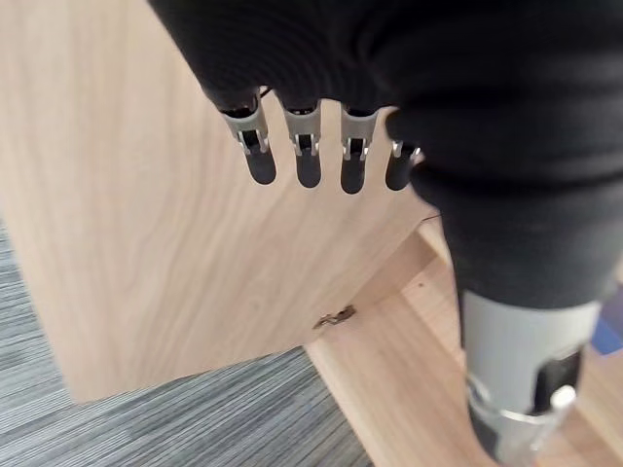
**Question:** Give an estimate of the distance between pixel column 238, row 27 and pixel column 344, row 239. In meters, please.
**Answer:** Looks like 0.361 m.

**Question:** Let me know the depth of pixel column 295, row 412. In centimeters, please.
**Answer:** I'd say 59.2 cm.

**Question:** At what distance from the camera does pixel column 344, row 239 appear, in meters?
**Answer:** Its depth is about 0.420 m.

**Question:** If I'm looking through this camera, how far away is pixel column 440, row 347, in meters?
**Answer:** Approximately 0.636 m.

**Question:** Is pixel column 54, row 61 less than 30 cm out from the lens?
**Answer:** Yes

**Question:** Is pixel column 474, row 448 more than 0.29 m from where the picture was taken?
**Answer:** Yes

